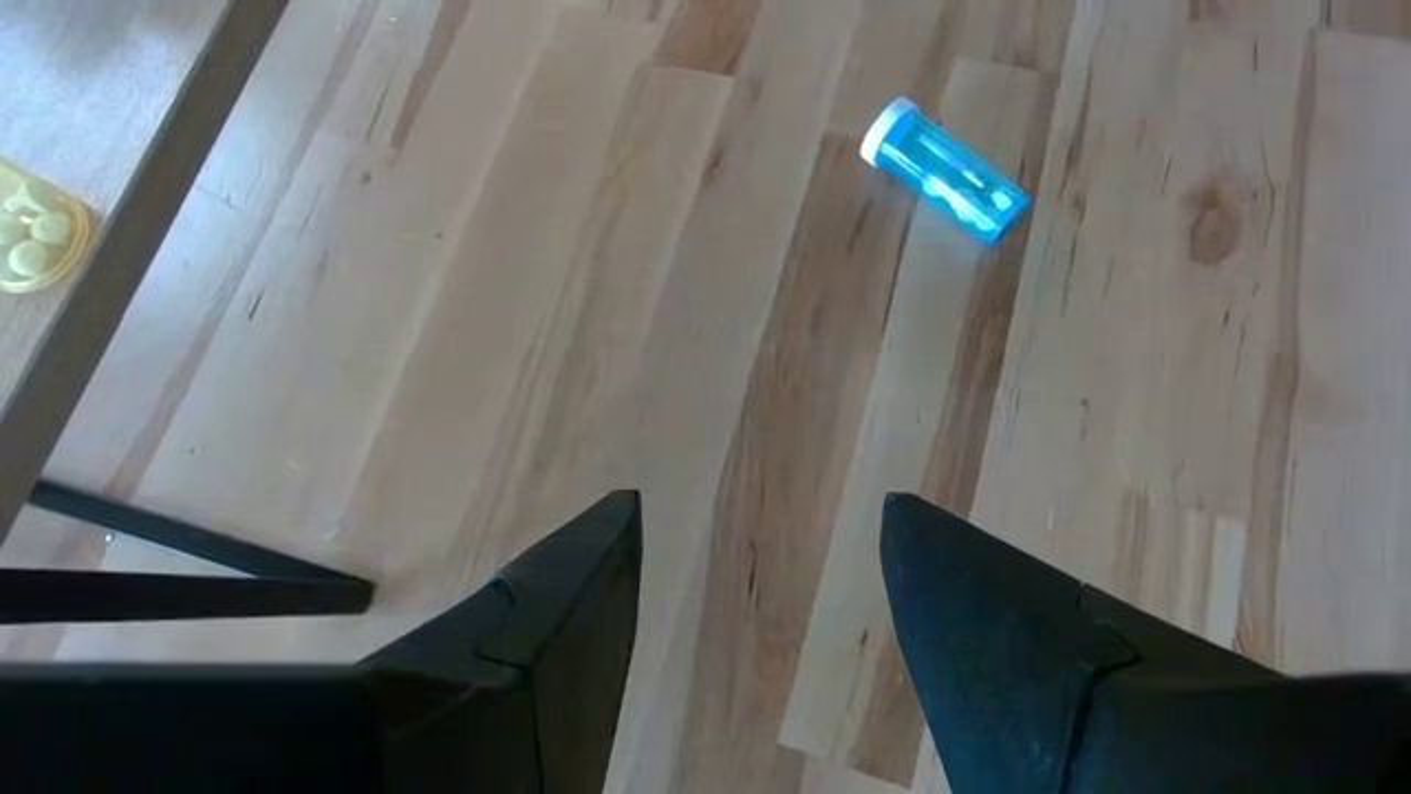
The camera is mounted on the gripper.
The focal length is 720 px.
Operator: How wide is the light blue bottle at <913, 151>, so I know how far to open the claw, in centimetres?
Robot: 2.3 centimetres
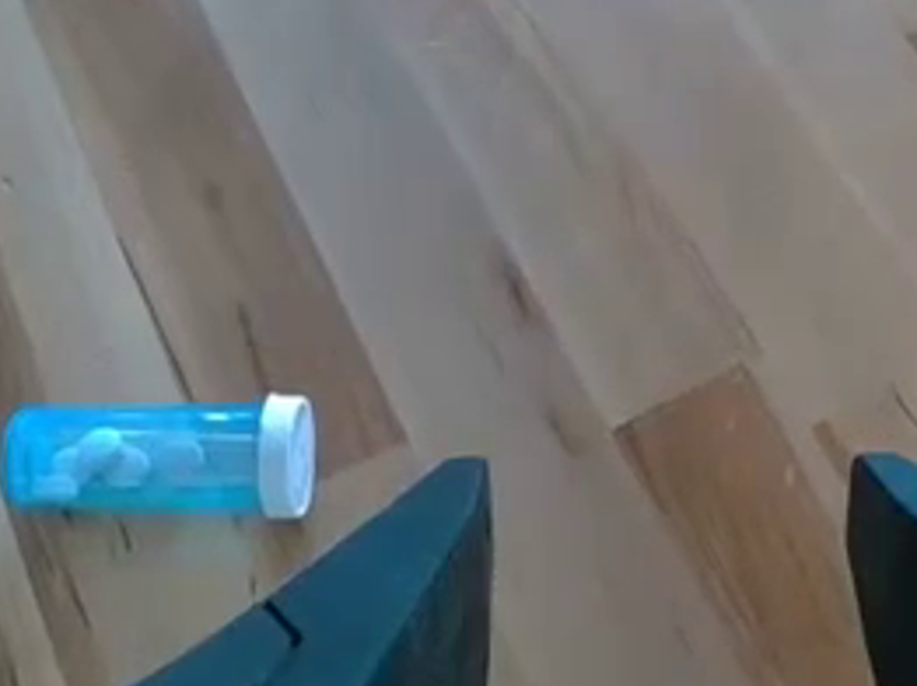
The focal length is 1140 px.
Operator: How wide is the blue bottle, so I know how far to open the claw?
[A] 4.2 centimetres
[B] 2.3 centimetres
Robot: [B] 2.3 centimetres
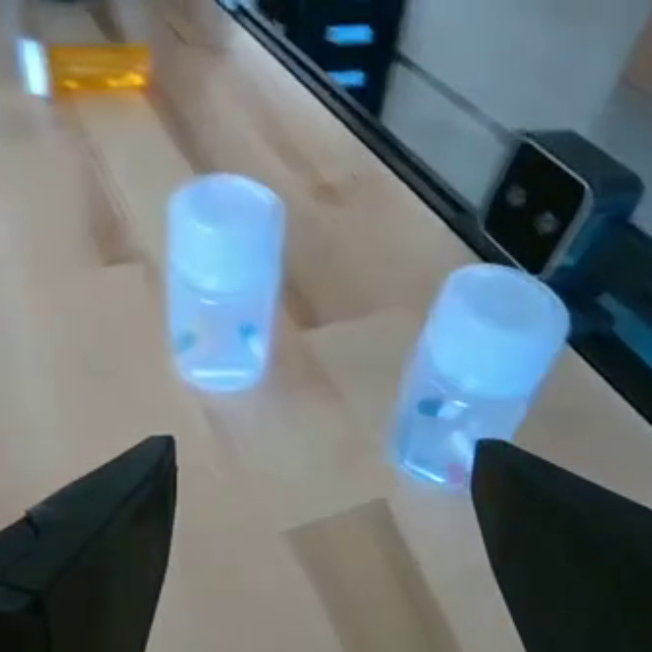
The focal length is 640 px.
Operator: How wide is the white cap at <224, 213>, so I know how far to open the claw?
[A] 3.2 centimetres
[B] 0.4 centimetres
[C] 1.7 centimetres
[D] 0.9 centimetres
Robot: [A] 3.2 centimetres
